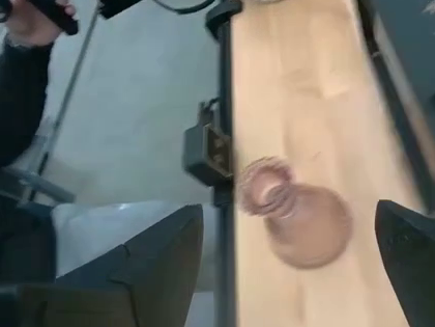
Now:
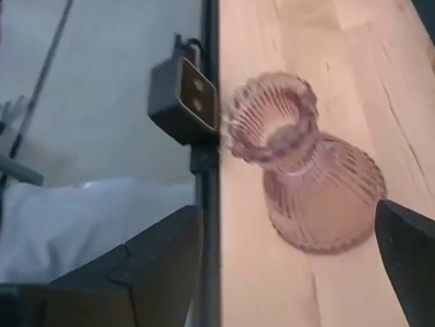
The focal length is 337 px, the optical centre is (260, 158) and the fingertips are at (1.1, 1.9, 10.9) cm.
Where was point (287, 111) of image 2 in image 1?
[277, 180]
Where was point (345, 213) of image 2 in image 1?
[322, 239]
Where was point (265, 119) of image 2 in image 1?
[264, 185]
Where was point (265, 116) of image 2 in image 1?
[264, 183]
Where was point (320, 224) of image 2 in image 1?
[305, 248]
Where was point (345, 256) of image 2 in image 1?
[323, 270]
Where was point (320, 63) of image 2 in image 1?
[308, 125]
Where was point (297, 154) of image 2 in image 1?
[285, 204]
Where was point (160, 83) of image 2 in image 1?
[191, 145]
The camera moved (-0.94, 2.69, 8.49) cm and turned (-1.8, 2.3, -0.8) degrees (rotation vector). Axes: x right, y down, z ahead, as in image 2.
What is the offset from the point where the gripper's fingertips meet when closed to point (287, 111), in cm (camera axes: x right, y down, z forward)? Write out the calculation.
In image 1: (277, 180)
Lens distortion: small
Without the rotation = (277, 180) rotated by (1.8, -2.3, 0.8) degrees = (263, 170)
Disparity in y = 170 - 111 = 59 px
Pixels from centre = 170 - 158 = 12 px
Depth = (focal length * move down - pixels from centre * move ahead) / disparity = (337 * 2.69 - 12 * 8.49) / 59 = (906.53 - 101.88) / 59 = 804.65 / 59 = 13.6 cm
Right of the camera = (x - centre x) * depth / focal length = (287 - 260) * 13.6 / 337 = 1.1 cm
Down from the camera = (y - centre y) * depth / focal length = (111 - 158) * 13.6 / 337 = -1.9 cm
Offset = (right, down, depth) - fingertips = (1.1, -1.9, 13.6) - (1.1, 1.9, 10.9) = (0.0, -3.8, 2.7) cm
If I closed now, would that point be between the fingertips? no
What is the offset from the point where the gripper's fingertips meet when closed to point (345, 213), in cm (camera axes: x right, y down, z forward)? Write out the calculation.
In image 1: (322, 239)
Lens distortion: small
Without the rotation = (322, 239) rotated by (1.8, -2.3, 0.8) degrees = (307, 228)
Disparity in x = 307 - 345 = -38 px
Pixels from centre = 307 - 260 = 47 px
Depth = (focal length * move right - pixels from centre * move ahead) / disparity = (337 * (-0.94) - 47 * 8.49) / (-38) = (-316.78 - 399.03) / (-38) = -715.81 / (-38) = 18.8 cm
Right of the camera = (x - centre x) * depth / focal length = (345 - 260) * 18.8 / 337 = 4.7 cm
Down from the camera = (y - centre y) * depth / focal length = (213 - 158) * 18.8 / 337 = 3.1 cm
Offset = (right, down, depth) - fingertips = (4.7, 3.1, 18.8) - (1.1, 1.9, 10.9) = (3.6, 1.2, 7.9) cm
If I closed now, would that point be between the fingertips? no
